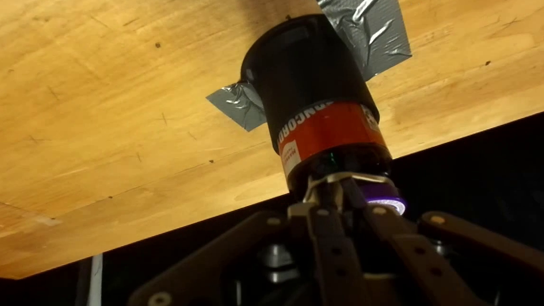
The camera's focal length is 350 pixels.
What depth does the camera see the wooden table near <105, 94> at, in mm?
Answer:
About 272 mm.
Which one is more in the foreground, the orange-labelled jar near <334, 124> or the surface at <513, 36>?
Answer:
The orange-labelled jar near <334, 124>.
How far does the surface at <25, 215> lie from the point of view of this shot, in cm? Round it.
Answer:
About 41 cm.
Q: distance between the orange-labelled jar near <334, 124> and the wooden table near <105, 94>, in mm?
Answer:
About 181 mm.
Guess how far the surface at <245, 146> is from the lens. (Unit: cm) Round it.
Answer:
About 38 cm.
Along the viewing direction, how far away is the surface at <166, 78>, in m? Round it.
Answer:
About 0.27 m.
